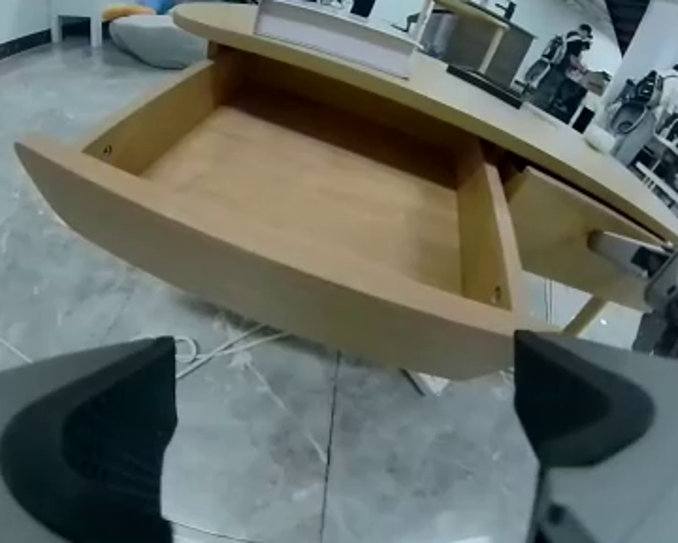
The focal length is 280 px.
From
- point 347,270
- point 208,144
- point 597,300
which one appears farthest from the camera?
point 597,300

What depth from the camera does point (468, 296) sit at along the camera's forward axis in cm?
23.9

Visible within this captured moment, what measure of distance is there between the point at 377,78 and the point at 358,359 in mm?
469

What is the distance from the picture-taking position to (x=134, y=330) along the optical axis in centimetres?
44.2

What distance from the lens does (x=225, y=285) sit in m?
0.180

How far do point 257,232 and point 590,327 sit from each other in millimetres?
1126

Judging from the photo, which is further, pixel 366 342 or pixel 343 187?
pixel 343 187

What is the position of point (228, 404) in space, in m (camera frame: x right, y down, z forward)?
(-0.169, 0.212, 0.432)

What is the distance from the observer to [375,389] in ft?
1.686

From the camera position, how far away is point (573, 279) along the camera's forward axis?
0.312 m

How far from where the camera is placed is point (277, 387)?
47.0cm

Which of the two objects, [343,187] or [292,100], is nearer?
[343,187]

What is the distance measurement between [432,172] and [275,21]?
0.834ft

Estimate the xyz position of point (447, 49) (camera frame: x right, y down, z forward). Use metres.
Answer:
(0.587, -1.158, 1.157)

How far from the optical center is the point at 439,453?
46.6cm

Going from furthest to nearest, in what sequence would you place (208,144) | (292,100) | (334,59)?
(292,100), (208,144), (334,59)

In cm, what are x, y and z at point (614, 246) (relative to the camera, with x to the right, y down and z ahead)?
(28.3, -1.0, 22.3)

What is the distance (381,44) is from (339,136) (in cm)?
12.9

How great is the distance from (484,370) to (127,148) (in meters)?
0.331

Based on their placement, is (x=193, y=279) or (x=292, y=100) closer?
(x=193, y=279)

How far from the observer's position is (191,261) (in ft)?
0.543

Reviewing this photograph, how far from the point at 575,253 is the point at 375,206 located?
24.9 cm

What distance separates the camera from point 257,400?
1.471ft
